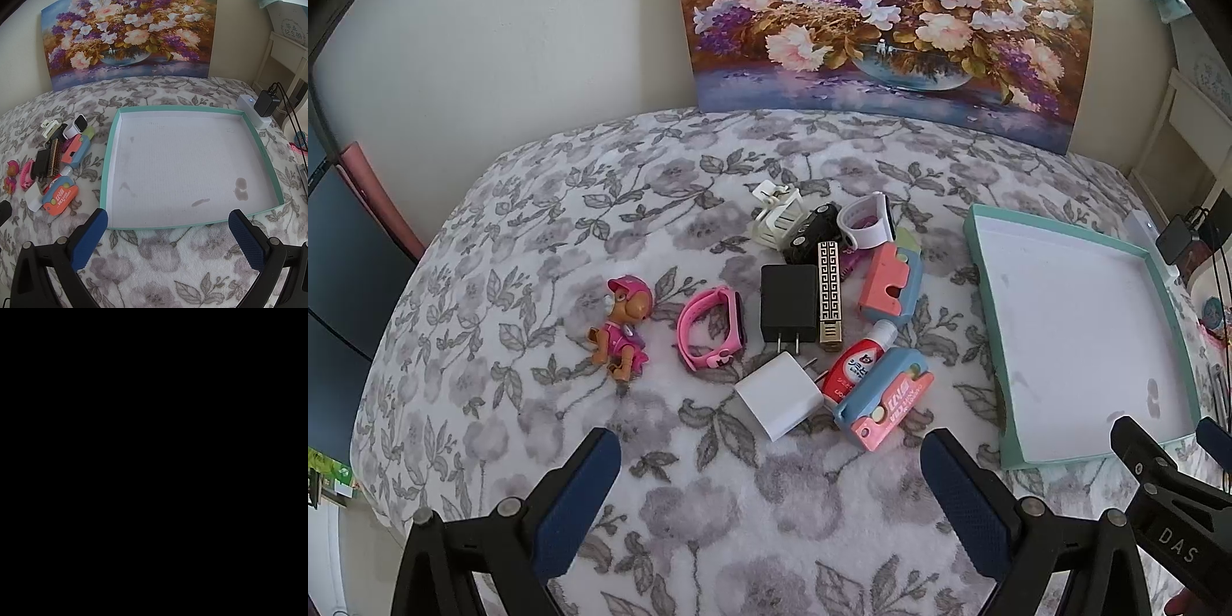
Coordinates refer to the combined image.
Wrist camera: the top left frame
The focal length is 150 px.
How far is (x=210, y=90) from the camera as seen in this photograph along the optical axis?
1.288 ft

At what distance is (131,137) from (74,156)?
0.119 m

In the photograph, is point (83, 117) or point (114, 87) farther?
point (114, 87)

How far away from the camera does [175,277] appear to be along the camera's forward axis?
14.4 centimetres

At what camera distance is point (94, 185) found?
23.0 centimetres

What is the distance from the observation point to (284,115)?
1.187ft

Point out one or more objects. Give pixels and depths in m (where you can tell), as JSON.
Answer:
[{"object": "teal-rimmed white tray", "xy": [110, 142], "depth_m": 0.248}, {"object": "flower painting", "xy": [128, 37]}, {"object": "black plug", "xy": [263, 106], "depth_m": 0.276}]

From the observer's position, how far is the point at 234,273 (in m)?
0.136

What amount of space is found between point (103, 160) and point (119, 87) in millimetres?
257

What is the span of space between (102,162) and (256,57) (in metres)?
0.680

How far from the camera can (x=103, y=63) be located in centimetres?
40.6

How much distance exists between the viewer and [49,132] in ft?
0.922

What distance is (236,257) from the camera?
15.0cm

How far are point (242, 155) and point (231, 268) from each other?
0.211m

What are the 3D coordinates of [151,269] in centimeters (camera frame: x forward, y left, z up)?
(15.3, 0.7, -15.7)

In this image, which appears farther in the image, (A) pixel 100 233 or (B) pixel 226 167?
(B) pixel 226 167

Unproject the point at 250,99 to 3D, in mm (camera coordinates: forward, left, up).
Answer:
(328, -270, 162)
